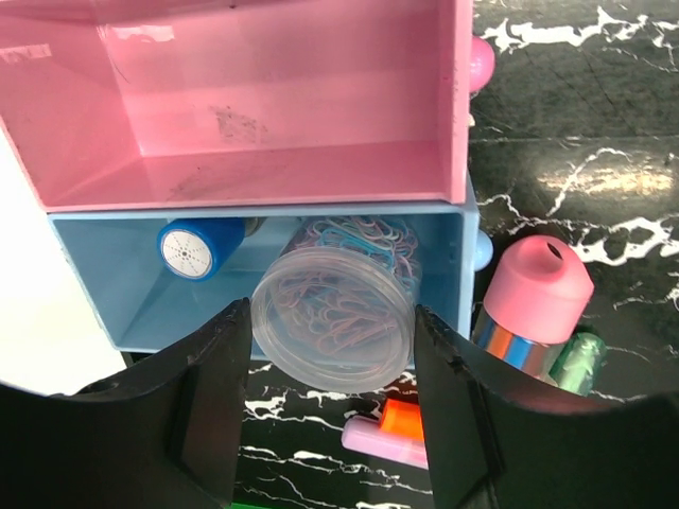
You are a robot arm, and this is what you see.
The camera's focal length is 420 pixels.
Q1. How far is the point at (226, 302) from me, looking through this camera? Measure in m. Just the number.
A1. 0.226

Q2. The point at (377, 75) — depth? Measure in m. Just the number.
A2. 0.183

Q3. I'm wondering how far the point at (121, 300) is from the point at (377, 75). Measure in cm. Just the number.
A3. 16.2

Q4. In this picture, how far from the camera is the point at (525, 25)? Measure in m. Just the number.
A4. 0.168

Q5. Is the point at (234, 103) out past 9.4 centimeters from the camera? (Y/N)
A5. Y.

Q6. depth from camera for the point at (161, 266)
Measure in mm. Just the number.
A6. 234

